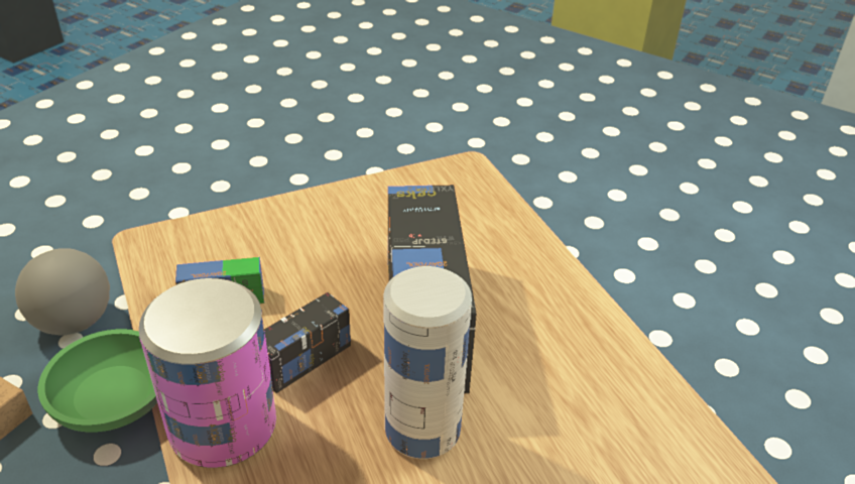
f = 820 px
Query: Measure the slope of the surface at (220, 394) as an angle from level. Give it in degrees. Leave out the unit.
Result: 90
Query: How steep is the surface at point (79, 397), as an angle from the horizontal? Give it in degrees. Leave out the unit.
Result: 1
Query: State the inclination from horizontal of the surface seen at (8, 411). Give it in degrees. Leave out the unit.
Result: 90
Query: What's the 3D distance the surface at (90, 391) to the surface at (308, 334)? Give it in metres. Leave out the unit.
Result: 0.162
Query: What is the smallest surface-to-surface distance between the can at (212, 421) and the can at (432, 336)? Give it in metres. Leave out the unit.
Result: 0.076
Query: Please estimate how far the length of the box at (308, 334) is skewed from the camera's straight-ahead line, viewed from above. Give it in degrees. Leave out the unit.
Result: 45
